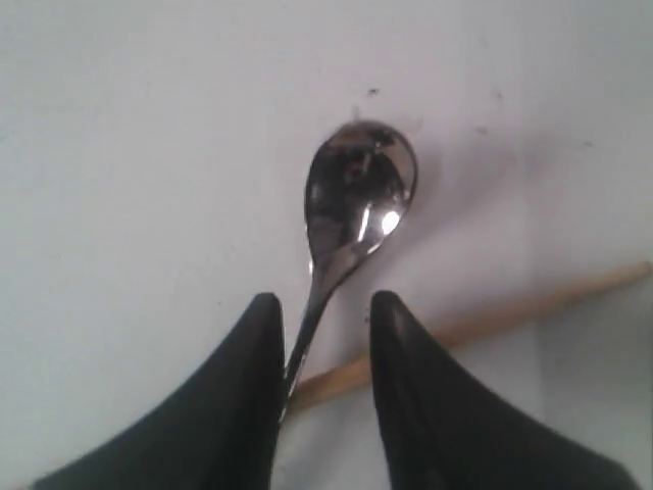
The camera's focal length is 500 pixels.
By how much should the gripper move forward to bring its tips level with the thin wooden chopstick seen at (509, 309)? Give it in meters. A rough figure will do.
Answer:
0.03 m more.
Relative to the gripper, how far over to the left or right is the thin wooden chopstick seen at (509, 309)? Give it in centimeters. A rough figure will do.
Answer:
For the thin wooden chopstick seen at (509, 309): 6 cm right.
